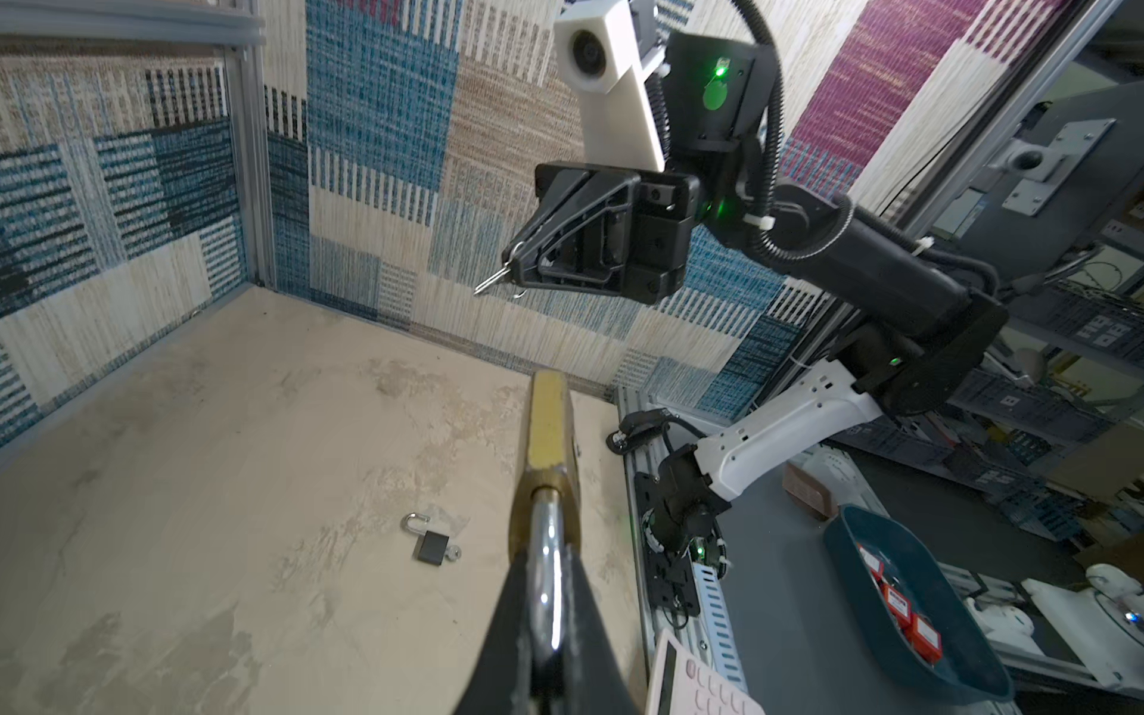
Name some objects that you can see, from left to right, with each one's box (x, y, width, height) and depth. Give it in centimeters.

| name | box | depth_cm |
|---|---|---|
| black padlock | [402, 512, 59, 54] | 47.1 |
| red and white box | [882, 583, 31, 46] | 62.6 |
| red and white box | [906, 613, 36, 52] | 59.2 |

